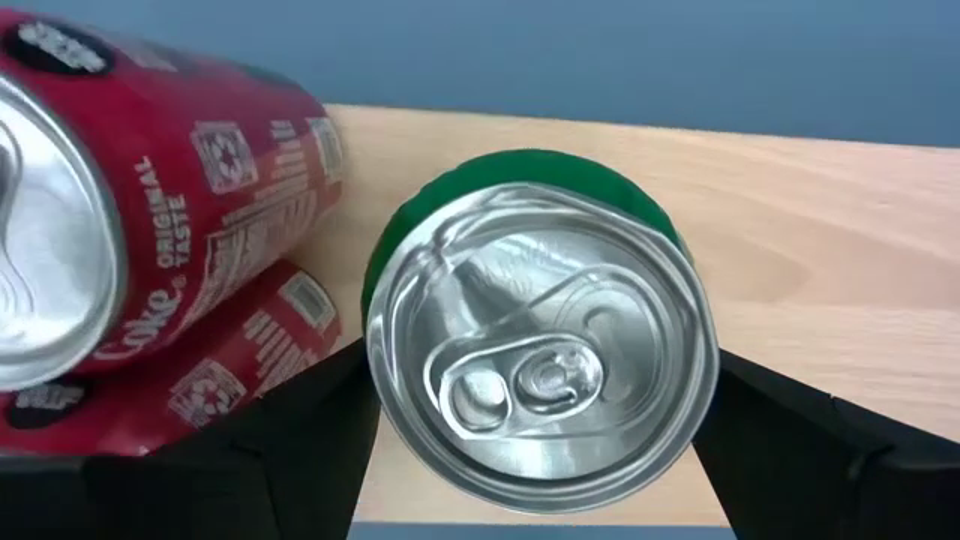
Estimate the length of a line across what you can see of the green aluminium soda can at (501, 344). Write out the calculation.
Physical span ≈ 5.5 cm
Endpoints: (378, 388), (697, 276)
Span in pixels = √((697 − 378)² + (388 − 276)²) = 338 px
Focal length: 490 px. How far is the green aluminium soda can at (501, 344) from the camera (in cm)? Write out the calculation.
Distance = focal length × physical span / span in pixels = 490 × 5.5 / 338 = 8.0 cm
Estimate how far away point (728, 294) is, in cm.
21.0
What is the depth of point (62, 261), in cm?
8.0
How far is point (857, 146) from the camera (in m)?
0.192
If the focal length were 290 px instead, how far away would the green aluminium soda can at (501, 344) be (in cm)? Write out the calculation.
Distance = focal length × physical span / span in pixels = 290 × 5.5 / 338 = 4.7 cm
